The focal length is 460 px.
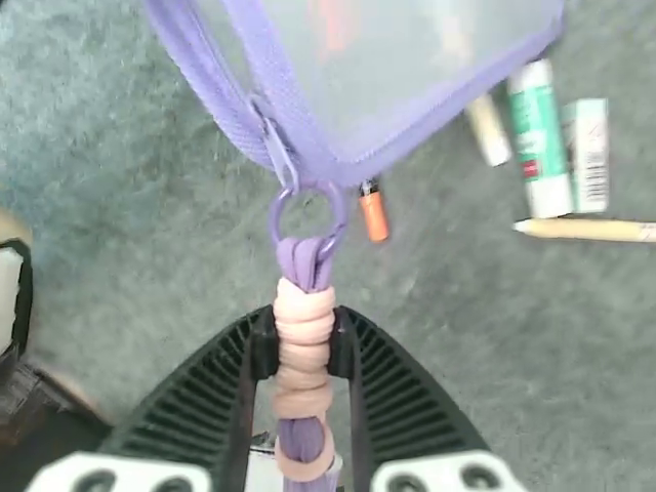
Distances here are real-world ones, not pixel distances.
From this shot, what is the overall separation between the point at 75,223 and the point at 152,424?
198mm

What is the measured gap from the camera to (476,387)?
0.878 ft

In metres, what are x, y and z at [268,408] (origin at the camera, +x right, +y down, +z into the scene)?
(-0.040, 0.091, 0.261)

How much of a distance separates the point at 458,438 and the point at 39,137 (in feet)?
0.838

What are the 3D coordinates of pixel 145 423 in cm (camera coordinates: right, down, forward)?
(-3.6, 3.3, 8.5)

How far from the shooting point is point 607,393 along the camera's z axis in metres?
0.273

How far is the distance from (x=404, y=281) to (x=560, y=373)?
0.107m

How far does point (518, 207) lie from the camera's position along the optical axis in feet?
0.860

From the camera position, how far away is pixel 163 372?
0.256 meters

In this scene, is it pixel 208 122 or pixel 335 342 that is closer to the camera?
pixel 335 342

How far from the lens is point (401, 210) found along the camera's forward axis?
10.15 inches

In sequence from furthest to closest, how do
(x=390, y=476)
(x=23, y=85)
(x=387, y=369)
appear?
1. (x=23, y=85)
2. (x=387, y=369)
3. (x=390, y=476)

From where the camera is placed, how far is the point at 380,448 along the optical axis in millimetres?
84

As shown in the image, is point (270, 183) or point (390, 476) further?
point (270, 183)

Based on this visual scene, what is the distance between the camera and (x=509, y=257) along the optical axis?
26.4 cm

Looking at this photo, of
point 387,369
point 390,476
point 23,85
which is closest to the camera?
point 390,476

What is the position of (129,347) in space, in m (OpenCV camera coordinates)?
(-0.114, 0.055, 0.253)

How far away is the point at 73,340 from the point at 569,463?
0.956ft

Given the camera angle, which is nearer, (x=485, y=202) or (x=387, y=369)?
(x=387, y=369)

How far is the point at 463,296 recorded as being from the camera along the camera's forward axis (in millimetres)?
264

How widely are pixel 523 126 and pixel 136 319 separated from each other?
23.4 centimetres

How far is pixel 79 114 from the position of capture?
0.243 metres
